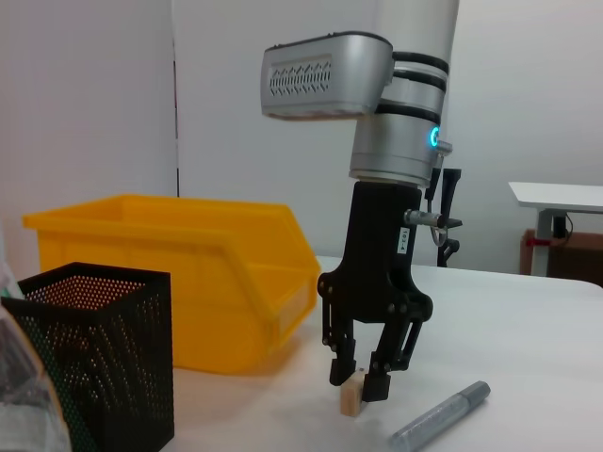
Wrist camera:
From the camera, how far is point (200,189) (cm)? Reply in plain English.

Approximately 90 centimeters.

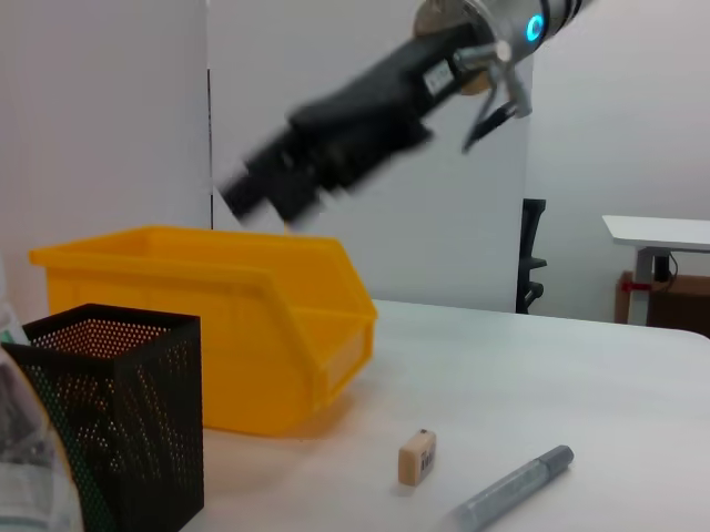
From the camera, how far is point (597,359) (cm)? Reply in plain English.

Approximately 64 centimeters.

